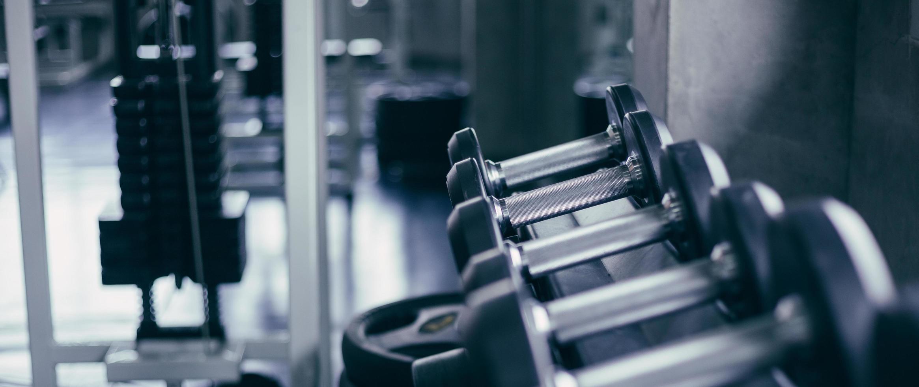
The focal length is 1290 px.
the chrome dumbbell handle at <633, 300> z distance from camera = 91.2 cm.
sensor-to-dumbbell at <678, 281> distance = 92.5 cm.
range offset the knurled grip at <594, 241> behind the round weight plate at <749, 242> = 18.4 cm.
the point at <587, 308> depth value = 91.6 cm.
